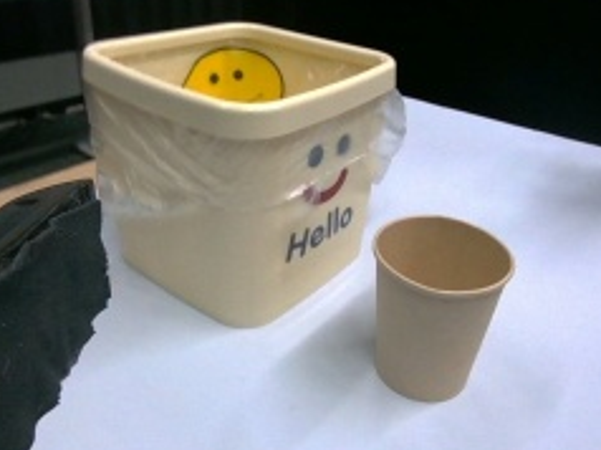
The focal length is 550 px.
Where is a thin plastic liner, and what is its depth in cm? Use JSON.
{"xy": [147, 165], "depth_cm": 32.2}
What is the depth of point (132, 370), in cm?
30.6
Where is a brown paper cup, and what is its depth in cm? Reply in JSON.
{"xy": [440, 302], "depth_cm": 25.8}
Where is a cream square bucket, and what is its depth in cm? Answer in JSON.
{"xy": [241, 165], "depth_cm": 28.4}
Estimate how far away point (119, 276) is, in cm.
38.2
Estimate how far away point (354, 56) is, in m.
0.39
